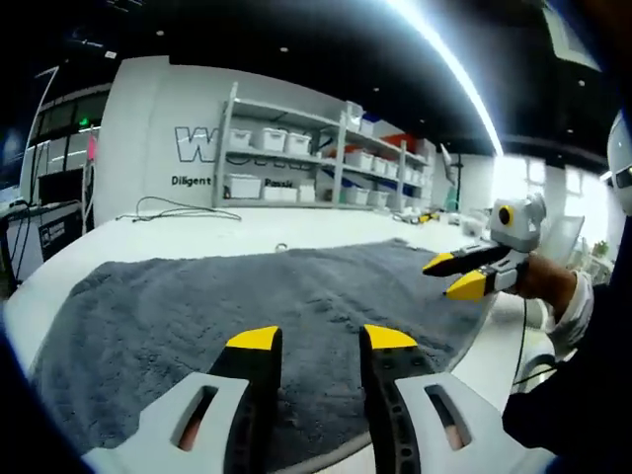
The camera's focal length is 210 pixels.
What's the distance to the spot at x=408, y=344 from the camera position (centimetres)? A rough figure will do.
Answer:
8 centimetres
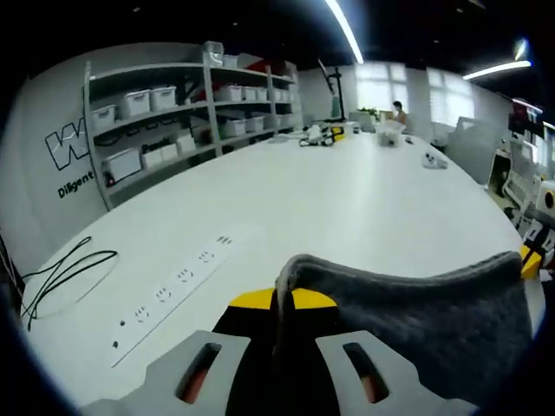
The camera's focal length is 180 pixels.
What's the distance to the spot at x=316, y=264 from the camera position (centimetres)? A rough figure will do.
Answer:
13 centimetres
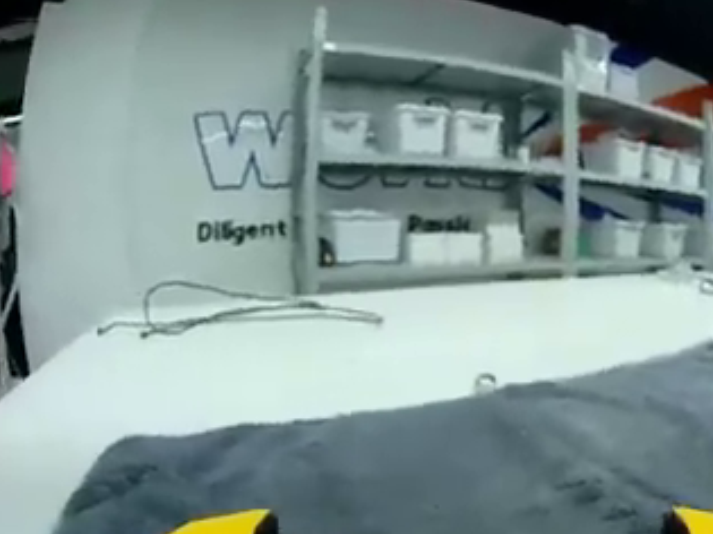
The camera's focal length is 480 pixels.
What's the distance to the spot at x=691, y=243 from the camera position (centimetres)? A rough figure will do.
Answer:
311 centimetres
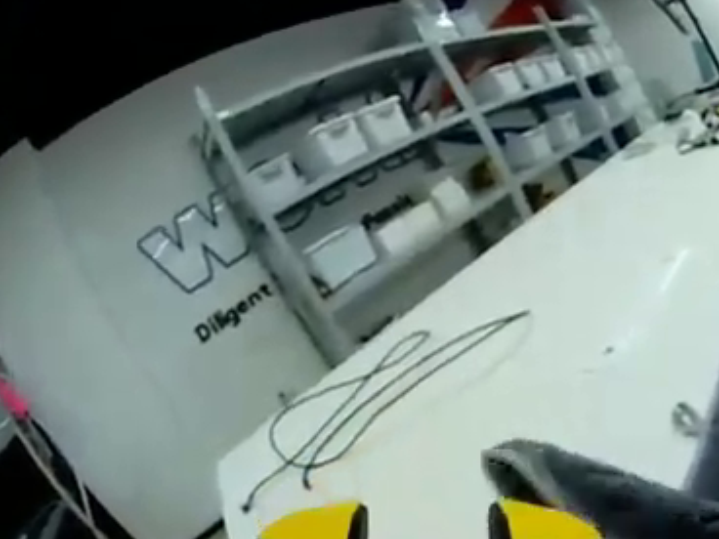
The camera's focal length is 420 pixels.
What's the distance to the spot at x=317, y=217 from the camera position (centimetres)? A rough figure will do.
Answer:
273 centimetres
